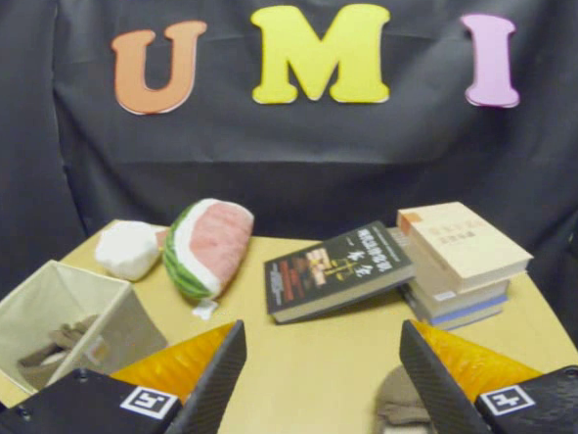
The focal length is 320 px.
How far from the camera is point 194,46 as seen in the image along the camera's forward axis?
0.734 metres

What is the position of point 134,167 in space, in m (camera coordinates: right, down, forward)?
(-0.492, -0.164, 0.896)

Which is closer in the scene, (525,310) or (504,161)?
(525,310)

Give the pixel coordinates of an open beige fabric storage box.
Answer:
(29,309)

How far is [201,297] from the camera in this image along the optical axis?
55.1 centimetres

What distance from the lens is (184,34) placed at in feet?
2.368

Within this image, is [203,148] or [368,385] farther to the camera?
[203,148]

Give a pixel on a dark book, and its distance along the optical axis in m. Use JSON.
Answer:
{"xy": [334, 269], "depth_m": 0.549}

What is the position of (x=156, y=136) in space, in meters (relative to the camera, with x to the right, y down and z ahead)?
(-0.398, -0.258, 0.847)

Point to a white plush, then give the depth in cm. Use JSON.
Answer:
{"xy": [129, 248], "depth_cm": 60.4}

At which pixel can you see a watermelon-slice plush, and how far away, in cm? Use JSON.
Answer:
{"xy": [208, 246], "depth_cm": 59.2}

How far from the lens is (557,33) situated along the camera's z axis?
0.492 meters

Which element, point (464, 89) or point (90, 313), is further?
point (464, 89)

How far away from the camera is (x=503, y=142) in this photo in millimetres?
700

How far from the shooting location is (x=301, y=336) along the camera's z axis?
19.88 inches

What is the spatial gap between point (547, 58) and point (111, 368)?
1.229 metres

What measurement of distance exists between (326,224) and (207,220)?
0.366 metres

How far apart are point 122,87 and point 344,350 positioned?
98.6 cm

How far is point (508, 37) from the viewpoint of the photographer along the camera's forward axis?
55.0cm

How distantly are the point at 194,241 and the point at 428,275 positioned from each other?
0.432 metres

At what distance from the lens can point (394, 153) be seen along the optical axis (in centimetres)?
76.2
